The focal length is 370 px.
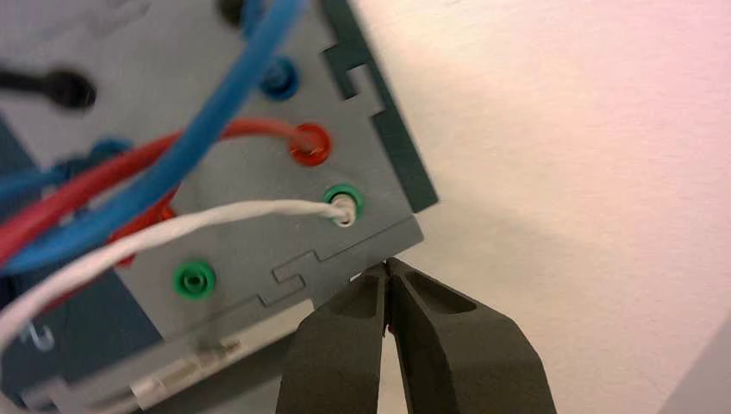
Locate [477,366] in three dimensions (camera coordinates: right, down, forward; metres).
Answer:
(0.022, 0.031, 0.071)

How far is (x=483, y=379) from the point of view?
0.070 meters

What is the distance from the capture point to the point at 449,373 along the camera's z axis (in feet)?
0.228

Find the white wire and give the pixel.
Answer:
(342,203)

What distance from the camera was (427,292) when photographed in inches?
4.05

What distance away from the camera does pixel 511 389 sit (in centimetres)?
7.0

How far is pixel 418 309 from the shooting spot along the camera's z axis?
9.1cm

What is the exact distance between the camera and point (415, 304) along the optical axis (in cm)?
9.3

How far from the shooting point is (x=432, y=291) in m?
0.102

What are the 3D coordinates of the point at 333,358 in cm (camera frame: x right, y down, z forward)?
(-0.6, 3.0, 7.1)

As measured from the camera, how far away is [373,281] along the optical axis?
4.35 inches
